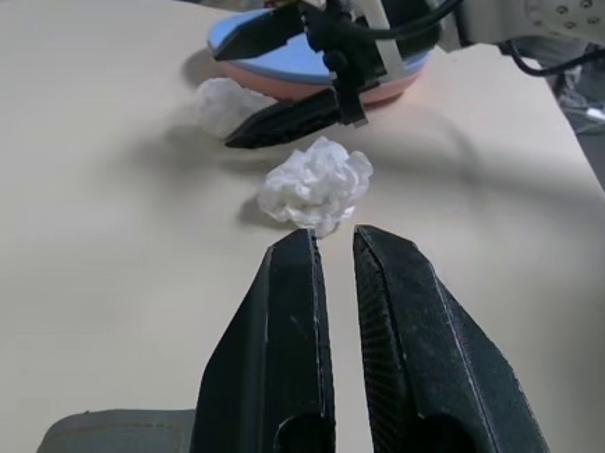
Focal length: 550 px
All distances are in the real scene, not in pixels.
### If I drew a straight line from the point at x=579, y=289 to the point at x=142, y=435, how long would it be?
~22.7 centimeters

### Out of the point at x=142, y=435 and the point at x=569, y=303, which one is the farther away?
The point at x=569, y=303

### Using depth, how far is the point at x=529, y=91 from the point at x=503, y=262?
~26.5 centimeters

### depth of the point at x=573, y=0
~28.2 centimeters

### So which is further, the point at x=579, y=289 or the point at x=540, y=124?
The point at x=540, y=124

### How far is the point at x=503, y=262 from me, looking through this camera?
~29.5 centimeters

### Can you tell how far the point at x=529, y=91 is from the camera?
~49.5 centimeters

